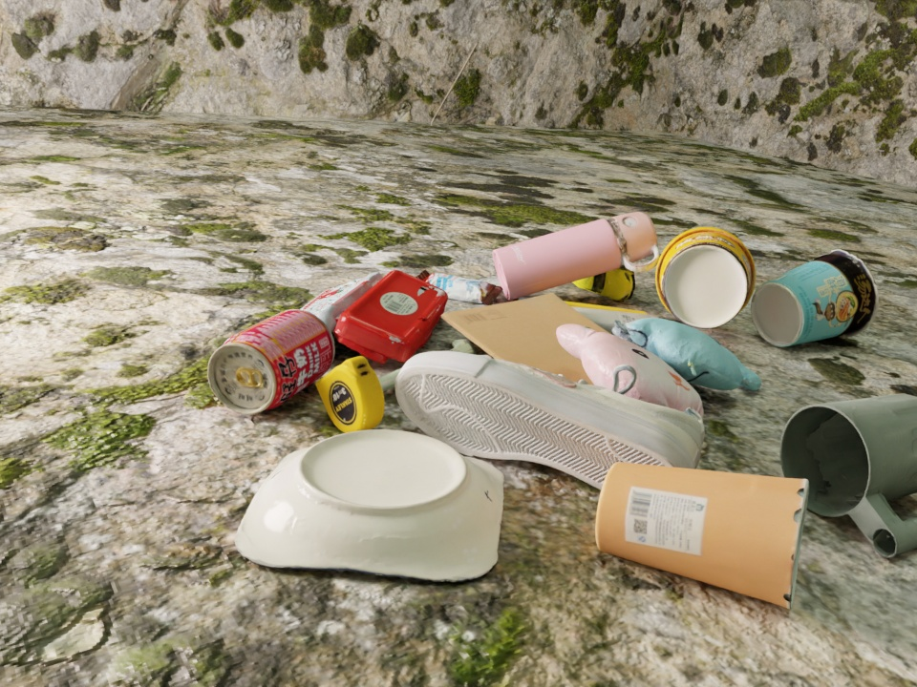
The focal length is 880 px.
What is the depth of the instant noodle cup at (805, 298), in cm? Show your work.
Opposite edges: (757, 329), (872, 278)
Physical size across the view ~ 14.9 cm
Apparent size = sqrt((872 - 757)**2 + (329 - 278)**2) = 126 px
Distance = focal length * physical size / apparent size = 880 * 14.9 / 126 = 104.1 cm
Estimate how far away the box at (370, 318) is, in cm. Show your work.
Opposite edges: (323, 292), (422, 345)
Physical size across the view ~ 11.4 cm
Apparent size = sqrt((422 - 323)**2 + (345 - 292)**2) = 112 px
Distance = focal length * physical size / apparent size = 880 * 11.4 / 112 = 89.6 cm
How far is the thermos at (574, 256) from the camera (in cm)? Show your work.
Opposite edges: (496, 275), (655, 231)
Physical size across the view ~ 20.2 cm
Apparent size = sqrt((655 - 496)**2 + (275 - 231)**2) = 165 px
Distance = focal length * physical size / apparent size = 880 * 20.2 / 165 = 107.7 cm
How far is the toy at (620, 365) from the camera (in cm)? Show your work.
Opposite edges: (559, 344), (697, 391)
Physical size across the view ~ 12.7 cm
Apparent size = sqrt((697 - 559)**2 + (391 - 344)**2) = 146 px
Distance = focal length * physical size / apparent size = 880 * 12.7 / 146 = 76.5 cm
